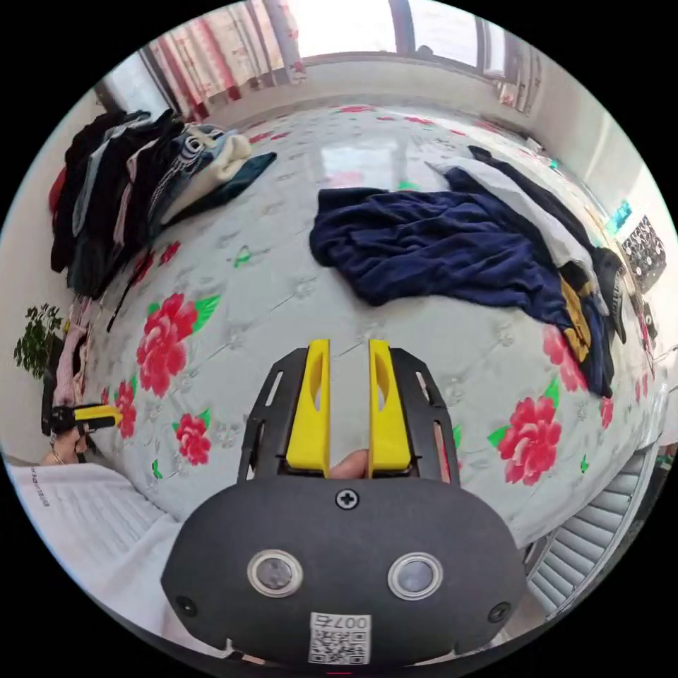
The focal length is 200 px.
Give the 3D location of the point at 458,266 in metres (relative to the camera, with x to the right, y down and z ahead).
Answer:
(0.191, -0.125, 0.267)

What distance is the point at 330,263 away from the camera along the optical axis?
1.053ft

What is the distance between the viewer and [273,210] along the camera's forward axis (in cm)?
39.6

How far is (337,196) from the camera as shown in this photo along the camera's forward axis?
34.2 cm

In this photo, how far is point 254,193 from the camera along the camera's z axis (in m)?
0.44

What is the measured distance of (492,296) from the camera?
0.850 ft

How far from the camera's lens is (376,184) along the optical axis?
37.8 cm

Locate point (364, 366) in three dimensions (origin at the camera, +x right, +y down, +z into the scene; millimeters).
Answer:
(35, 30, 270)

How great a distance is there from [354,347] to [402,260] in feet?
0.47

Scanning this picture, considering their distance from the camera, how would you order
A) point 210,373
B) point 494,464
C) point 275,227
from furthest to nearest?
point 275,227 > point 210,373 > point 494,464

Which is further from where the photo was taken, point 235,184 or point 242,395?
point 235,184

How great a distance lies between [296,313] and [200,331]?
20.0 cm

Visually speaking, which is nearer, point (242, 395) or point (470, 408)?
point (470, 408)

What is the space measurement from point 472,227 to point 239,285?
449mm

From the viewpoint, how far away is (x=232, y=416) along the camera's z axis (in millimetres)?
272

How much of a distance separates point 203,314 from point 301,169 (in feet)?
1.63

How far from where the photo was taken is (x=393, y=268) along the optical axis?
0.27 m

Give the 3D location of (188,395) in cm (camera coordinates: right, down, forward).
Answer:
(-27.2, 9.2, 29.3)

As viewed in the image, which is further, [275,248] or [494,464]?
[275,248]

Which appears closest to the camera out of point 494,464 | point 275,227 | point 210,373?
point 494,464

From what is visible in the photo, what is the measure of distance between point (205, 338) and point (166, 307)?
20.0cm

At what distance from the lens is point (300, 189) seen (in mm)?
408

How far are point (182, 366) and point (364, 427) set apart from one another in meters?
0.35
